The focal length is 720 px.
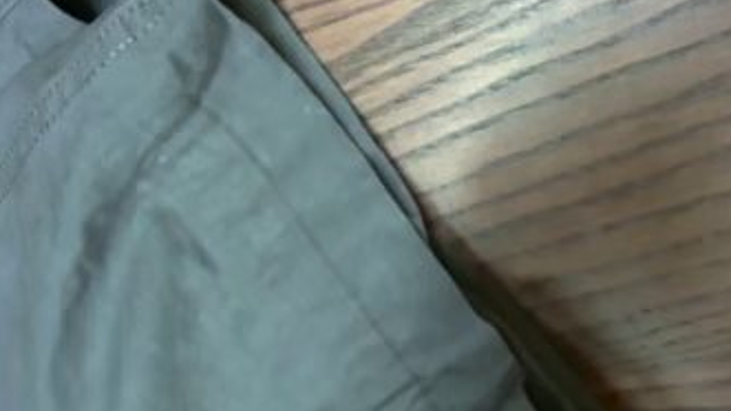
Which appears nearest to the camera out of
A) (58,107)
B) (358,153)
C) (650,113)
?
(650,113)

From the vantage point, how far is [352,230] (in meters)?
0.224

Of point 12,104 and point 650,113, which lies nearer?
point 650,113

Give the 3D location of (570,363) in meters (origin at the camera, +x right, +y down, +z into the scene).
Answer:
(0.063, 0.048, 0.211)

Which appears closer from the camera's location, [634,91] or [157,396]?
[634,91]

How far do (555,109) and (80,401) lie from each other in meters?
0.198

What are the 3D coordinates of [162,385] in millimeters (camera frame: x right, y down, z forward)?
(-72, 64, 255)

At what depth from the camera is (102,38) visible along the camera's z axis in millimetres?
238

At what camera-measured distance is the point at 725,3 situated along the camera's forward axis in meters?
0.183

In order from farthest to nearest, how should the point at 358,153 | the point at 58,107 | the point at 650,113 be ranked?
the point at 58,107, the point at 358,153, the point at 650,113

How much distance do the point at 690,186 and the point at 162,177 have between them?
0.534 ft

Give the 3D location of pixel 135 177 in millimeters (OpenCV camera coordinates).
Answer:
(-75, -9, 244)

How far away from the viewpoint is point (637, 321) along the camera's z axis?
20.3cm

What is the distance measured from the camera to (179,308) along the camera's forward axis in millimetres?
249

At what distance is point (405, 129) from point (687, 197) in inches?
3.24

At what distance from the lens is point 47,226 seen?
25.9 cm

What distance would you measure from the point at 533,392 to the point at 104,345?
0.153 meters

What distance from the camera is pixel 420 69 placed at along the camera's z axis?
210 millimetres

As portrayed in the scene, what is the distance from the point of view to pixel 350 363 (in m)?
0.232

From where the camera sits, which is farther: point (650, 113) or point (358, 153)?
point (358, 153)

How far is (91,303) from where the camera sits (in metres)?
0.259

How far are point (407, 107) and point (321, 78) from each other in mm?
27

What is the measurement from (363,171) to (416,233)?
0.081ft
